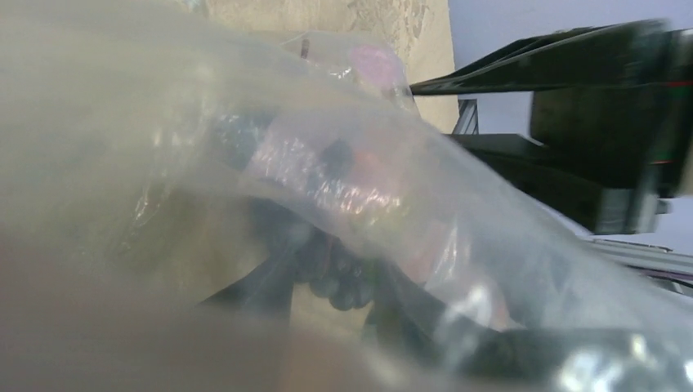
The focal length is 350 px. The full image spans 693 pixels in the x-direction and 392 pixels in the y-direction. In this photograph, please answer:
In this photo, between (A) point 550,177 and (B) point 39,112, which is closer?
(B) point 39,112

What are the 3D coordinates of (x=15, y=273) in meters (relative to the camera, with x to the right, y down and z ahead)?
(-0.101, 0.023, 0.105)

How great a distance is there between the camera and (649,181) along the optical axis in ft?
0.44

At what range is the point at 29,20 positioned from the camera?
0.339ft

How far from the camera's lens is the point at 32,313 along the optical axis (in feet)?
0.36

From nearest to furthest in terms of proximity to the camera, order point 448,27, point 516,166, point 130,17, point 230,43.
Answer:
point 130,17 < point 230,43 < point 516,166 < point 448,27

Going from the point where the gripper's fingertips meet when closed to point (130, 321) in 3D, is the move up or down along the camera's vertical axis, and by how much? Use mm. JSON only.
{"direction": "down", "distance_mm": 22}

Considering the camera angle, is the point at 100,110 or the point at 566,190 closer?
the point at 100,110

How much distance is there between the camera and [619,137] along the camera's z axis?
0.15 m

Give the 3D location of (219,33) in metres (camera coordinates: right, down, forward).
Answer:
(-0.059, -0.073, 0.157)

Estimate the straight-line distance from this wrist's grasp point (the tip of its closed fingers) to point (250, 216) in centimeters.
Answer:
3.9

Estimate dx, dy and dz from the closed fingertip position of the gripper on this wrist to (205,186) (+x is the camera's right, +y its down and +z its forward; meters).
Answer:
(-0.051, -0.029, -0.006)

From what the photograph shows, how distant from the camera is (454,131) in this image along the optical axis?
1.709 feet

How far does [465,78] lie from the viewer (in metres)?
0.19

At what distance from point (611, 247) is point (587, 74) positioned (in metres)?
0.62

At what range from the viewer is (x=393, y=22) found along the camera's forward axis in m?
0.30

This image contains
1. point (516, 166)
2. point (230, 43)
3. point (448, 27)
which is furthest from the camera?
point (448, 27)

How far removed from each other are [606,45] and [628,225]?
0.07 meters

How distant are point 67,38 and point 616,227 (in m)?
0.21

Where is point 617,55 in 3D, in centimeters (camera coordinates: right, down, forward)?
(9.9, -5.3, 13.0)

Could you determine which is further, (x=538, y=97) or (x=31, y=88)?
(x=538, y=97)

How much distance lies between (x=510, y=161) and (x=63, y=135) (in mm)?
190

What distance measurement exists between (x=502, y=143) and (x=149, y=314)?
19.5cm

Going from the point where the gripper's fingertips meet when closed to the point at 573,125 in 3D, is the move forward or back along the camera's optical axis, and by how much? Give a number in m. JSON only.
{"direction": "forward", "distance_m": 0.029}

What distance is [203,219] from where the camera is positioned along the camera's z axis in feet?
0.47

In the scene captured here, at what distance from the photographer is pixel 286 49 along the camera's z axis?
0.19 meters

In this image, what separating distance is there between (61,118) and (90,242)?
0.135 feet
